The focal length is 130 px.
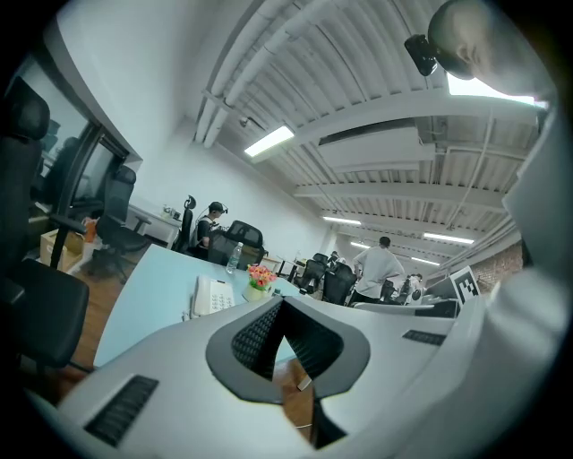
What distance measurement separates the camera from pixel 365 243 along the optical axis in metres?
4.77

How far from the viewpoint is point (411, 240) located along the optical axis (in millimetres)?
3888

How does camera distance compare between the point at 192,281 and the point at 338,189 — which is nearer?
the point at 192,281

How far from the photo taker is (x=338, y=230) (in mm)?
5154

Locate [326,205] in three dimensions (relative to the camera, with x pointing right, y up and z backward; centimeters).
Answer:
(156.5, 86.2, -501.4)

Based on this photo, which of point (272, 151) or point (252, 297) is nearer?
point (252, 297)

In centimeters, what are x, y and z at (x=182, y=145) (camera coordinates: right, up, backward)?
(-217.9, 174.7, -218.6)

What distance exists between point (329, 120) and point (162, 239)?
3634 millimetres

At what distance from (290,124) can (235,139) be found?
1.67m

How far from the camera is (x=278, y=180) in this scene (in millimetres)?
4075

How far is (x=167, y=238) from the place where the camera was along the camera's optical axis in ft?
7.43

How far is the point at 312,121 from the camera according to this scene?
1.89 metres

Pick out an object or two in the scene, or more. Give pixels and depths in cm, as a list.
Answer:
- telephone [212,295]: 45.0 cm

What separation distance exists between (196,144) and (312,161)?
271.6 centimetres

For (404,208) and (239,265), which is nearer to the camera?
(239,265)

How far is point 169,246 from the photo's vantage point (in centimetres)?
155.6

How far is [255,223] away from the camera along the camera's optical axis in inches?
146.71

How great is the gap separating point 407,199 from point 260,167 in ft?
12.10
